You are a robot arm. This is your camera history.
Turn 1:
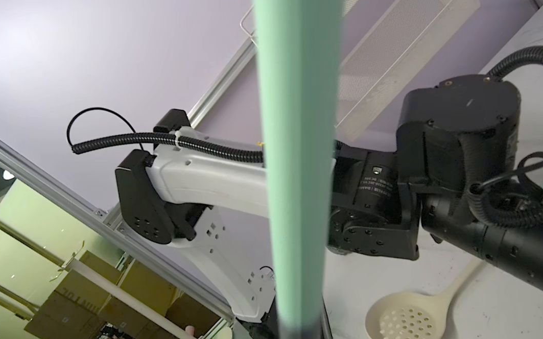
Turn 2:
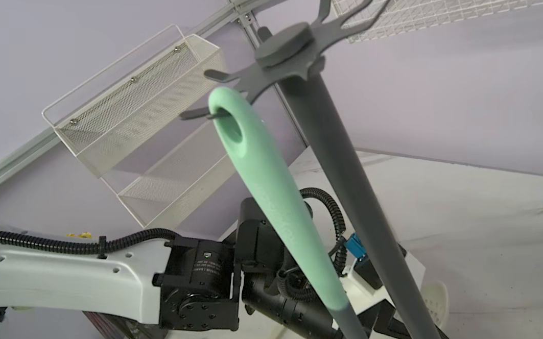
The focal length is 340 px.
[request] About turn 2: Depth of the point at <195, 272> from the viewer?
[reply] Seen from the camera, the point at <195, 272> lies at a depth of 32.8 centimetres.
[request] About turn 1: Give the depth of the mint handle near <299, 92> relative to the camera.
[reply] The distance between the lens and the mint handle near <299, 92> is 4.2 centimetres.
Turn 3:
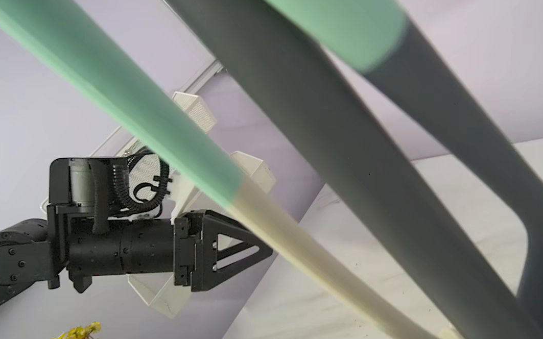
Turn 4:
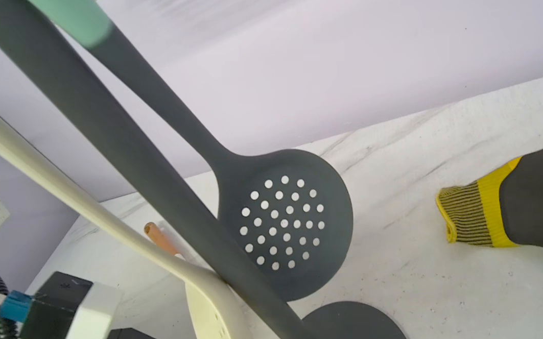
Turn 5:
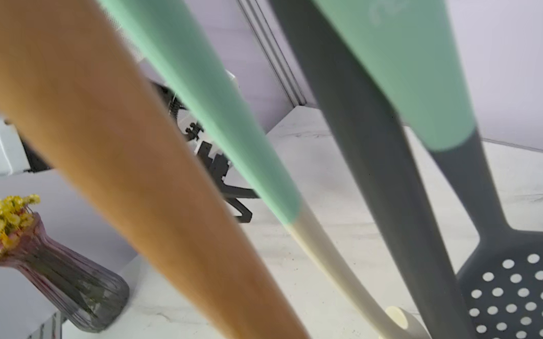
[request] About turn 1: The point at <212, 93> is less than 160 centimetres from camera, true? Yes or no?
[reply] yes
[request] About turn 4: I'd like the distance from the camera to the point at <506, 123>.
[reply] The photo places the point at <506, 123> at a depth of 39.2 centimetres.
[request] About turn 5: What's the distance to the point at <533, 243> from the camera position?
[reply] The point at <533, 243> sits 15.7 centimetres from the camera.
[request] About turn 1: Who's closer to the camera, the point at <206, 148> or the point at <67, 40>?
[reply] Looking at the point at <206, 148> and the point at <67, 40>, what sits nearer the lens is the point at <206, 148>.
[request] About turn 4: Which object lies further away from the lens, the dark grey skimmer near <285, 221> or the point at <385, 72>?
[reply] As for the dark grey skimmer near <285, 221> and the point at <385, 72>, the farther away is the point at <385, 72>.
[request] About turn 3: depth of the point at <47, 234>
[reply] From the lens, the point at <47, 234> is about 35.8 centimetres away.
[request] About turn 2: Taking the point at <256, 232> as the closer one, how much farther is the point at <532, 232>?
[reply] The difference in camera distance, the point at <532, 232> minus the point at <256, 232>, is 14.1 centimetres.
